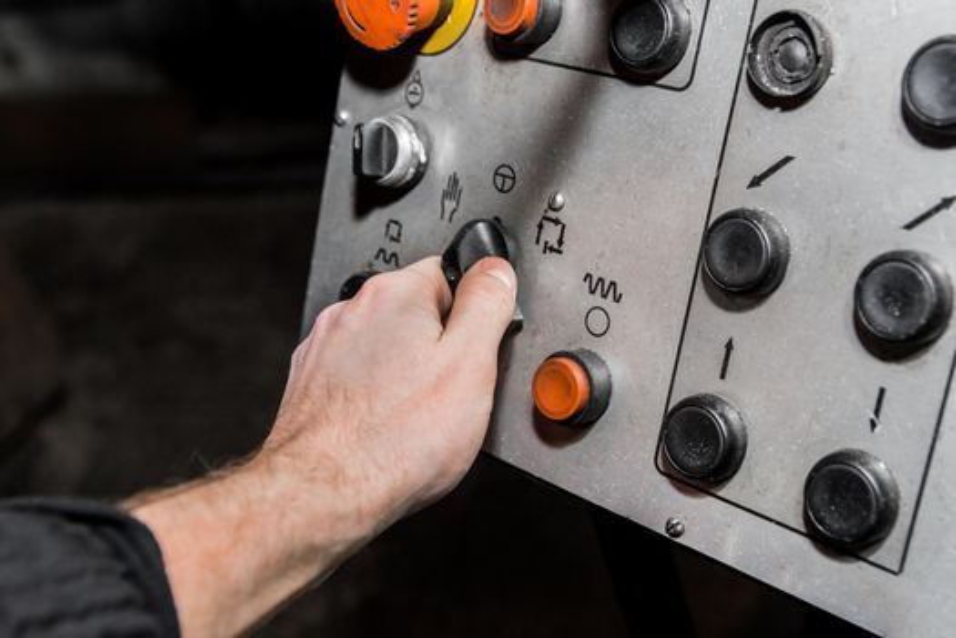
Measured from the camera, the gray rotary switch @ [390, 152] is 65.8 cm away.
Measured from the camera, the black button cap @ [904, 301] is 53.5 cm away.
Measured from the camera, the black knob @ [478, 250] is 63.5 cm away.
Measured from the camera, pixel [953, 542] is 53.2 cm away.
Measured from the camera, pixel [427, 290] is 63.4 cm away.
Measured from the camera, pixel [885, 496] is 54.0 cm away.
